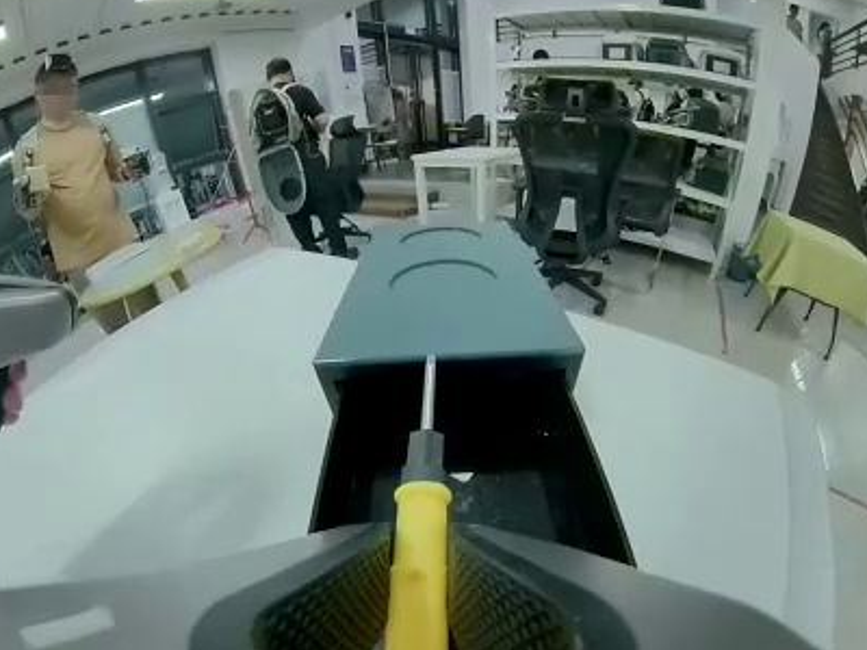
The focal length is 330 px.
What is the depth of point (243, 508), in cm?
19.3
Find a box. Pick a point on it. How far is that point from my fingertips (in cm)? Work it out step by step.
Where the fingertips would meet: pixel (402, 524), depth ≈ 10.7 cm
Box: pixel (449, 336), depth ≈ 18.6 cm
Ahead = object depth − fingertip depth = 18.6 − 10.7 = 7.9 cm
Right of the fingertips ≈ 2.2 cm
Down from the fingertips ≈ -7.3 cm
Straight-line distance = √(ahead² + right² + down²) = √(7.9² + 2.2² + (-7.3)²) = 11.0 cm
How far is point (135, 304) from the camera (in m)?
1.04
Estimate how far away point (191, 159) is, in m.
3.37
